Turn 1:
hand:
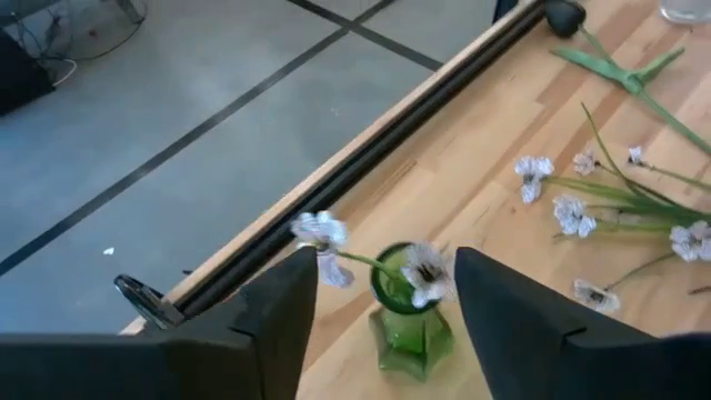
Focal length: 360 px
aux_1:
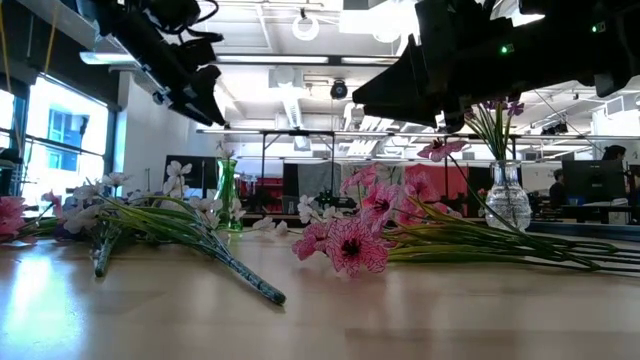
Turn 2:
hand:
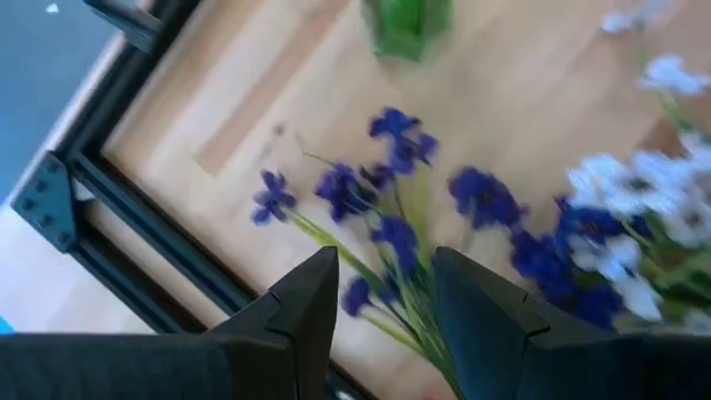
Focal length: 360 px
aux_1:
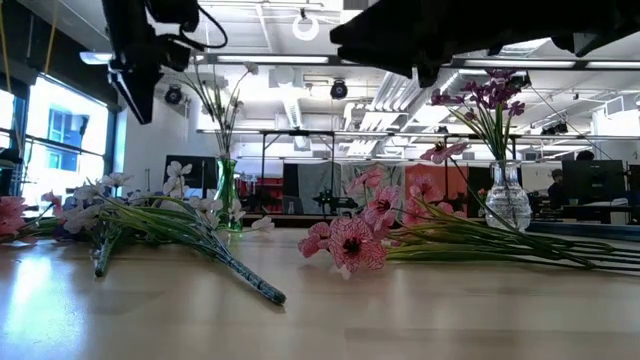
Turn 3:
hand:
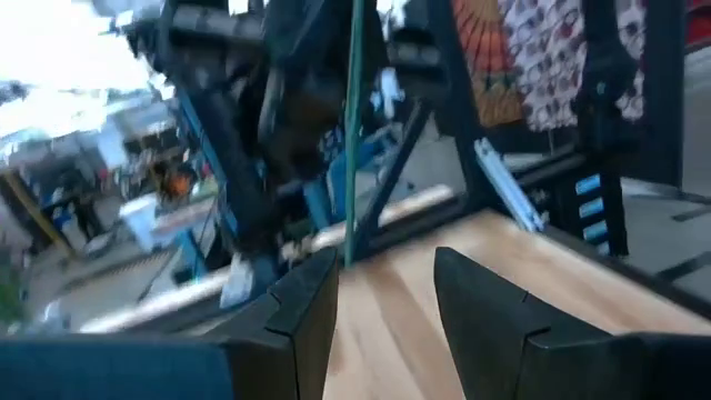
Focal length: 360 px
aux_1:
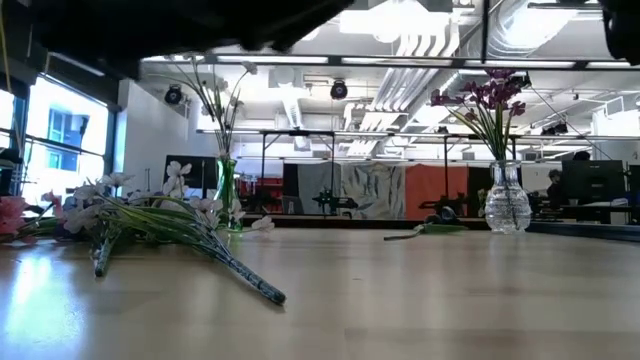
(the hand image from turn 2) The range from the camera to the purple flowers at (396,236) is 0.26 m.
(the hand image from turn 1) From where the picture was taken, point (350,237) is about 0.33 m away.
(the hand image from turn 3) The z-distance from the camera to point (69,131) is 4.21 m.
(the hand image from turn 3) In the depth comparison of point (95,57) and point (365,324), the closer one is point (365,324).
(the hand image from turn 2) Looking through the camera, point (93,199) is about 0.29 m away.
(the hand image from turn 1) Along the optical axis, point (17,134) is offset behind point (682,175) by 1.62 m.
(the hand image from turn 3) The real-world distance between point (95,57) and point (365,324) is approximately 5.06 m.
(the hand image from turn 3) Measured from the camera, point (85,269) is 4.20 m away.
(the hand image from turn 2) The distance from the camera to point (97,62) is 0.28 m.
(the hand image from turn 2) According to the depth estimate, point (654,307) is 0.21 m from the camera.
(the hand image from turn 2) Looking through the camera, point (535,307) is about 0.07 m away.
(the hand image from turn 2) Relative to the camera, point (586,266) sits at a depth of 0.22 m.
